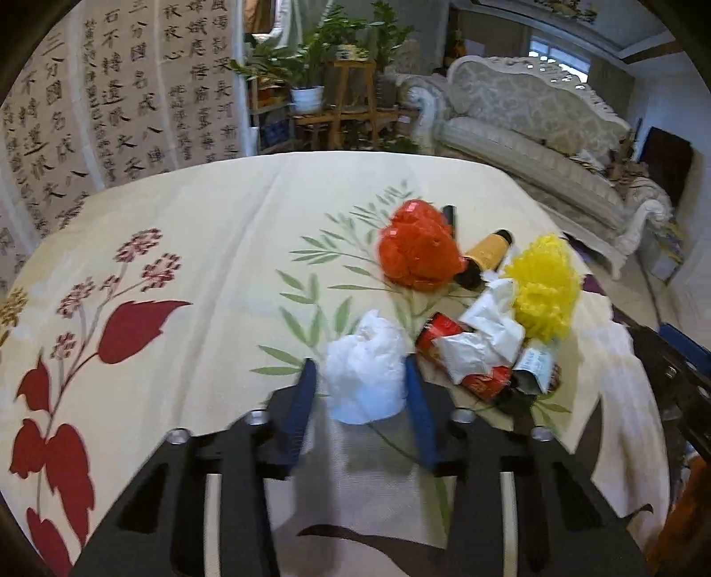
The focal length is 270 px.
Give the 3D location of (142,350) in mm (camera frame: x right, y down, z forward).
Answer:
(-137, 33, 131)

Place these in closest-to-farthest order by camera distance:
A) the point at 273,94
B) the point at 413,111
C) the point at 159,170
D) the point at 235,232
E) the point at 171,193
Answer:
the point at 235,232
the point at 171,193
the point at 159,170
the point at 273,94
the point at 413,111

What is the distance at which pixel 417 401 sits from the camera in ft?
0.301

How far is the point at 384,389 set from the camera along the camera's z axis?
0.104 m

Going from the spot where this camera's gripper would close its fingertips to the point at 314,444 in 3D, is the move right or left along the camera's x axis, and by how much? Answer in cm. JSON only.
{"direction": "left", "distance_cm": 2.0}

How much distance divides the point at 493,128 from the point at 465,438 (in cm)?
175.3

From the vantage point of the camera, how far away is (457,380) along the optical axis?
0.405 feet

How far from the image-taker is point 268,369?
0.440ft

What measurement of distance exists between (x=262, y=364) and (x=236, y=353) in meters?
0.017

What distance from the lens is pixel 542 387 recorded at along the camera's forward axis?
99 millimetres

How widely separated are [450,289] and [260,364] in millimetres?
129

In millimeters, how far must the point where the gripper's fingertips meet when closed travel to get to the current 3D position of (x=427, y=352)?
36

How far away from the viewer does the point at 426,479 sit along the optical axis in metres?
0.102

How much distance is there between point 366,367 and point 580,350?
0.534ft

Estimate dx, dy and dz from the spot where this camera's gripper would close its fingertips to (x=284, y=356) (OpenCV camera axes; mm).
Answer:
(-40, -4, 9)

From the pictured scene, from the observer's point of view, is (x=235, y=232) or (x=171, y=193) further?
(x=171, y=193)

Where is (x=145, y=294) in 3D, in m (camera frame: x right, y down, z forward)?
(-0.161, -0.003, 0.160)

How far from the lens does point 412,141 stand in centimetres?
149.8

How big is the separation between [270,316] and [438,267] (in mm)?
104

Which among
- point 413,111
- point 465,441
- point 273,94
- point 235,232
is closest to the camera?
point 465,441

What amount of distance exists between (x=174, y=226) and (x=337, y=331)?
0.665ft

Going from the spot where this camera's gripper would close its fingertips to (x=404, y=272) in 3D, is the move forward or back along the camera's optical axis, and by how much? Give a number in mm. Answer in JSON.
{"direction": "forward", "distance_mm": 33}

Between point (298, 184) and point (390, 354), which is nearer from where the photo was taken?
point (390, 354)

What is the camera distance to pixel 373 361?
0.107 meters

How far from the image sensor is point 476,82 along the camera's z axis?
1.461 meters

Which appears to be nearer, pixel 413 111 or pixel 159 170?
pixel 159 170

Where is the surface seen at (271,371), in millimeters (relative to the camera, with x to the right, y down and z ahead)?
(-46, 38, 134)
